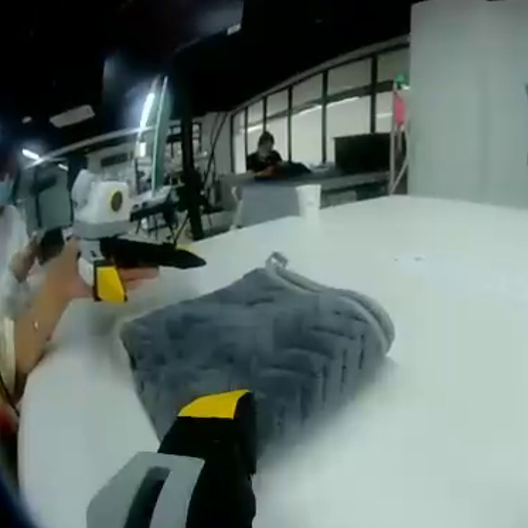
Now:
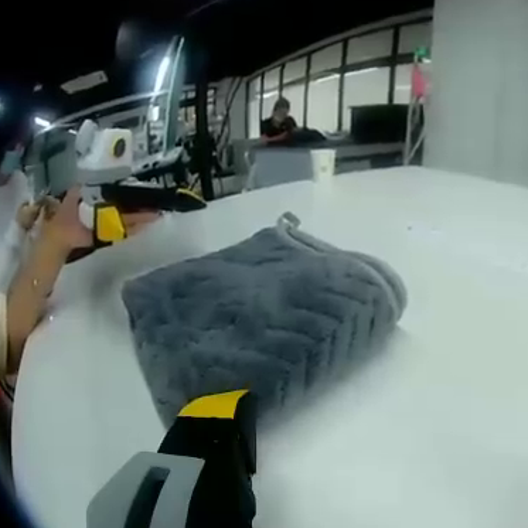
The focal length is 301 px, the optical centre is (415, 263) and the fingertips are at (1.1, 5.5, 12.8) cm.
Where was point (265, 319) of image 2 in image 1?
[260, 358]
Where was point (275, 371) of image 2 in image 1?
[272, 406]
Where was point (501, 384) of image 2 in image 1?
[492, 407]
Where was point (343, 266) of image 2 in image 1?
[331, 304]
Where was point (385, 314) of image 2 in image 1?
[374, 348]
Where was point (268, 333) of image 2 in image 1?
[263, 371]
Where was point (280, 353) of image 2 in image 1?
[276, 390]
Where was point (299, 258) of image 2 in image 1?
[289, 298]
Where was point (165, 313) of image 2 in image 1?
[165, 354]
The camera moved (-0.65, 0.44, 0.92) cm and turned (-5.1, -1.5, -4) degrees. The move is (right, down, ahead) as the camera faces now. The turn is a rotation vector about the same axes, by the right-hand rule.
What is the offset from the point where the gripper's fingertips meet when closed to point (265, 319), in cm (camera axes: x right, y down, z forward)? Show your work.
In image 1: (260, 358)
Lens distortion: too large to triangulate
Depth by eye ≈ 14.9 cm
Right of the camera ≈ -8.3 cm
Down from the camera ≈ 3.1 cm
From the fingertips = (right, down, depth) - fingertips = (-8.3, 3.1, 14.9) - (1.1, 5.5, 12.8) = (-9.4, -2.4, 2.1) cm
Would the fingertips close on that exact spot? no
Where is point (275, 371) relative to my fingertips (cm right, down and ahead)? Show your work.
In image 1: (272, 406)
Lens distortion: too large to triangulate
Depth by eye ≈ 13.3 cm
Right of the camera ≈ -7.1 cm
Down from the camera ≈ 5.5 cm
From the fingertips = (right, down, depth) - fingertips = (-7.1, 5.5, 13.3) - (1.1, 5.5, 12.8) = (-8.2, 0.0, 0.5) cm
Would the fingertips close on that exact spot? no
